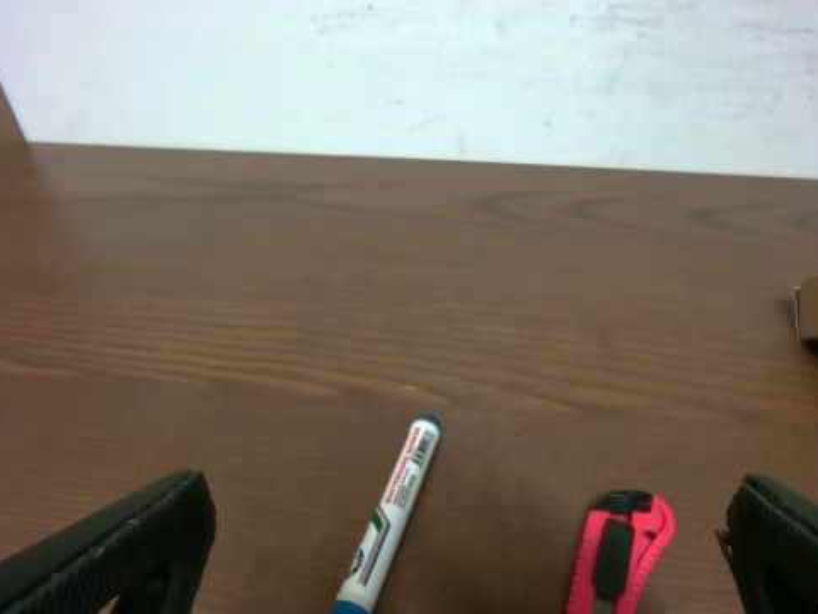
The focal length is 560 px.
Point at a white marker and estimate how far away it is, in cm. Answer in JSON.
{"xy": [360, 590], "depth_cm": 21.5}
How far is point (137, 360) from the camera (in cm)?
33.9
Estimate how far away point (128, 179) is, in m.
0.554
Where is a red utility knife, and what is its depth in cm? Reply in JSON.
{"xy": [627, 521], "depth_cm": 24.4}
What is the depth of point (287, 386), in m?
0.325
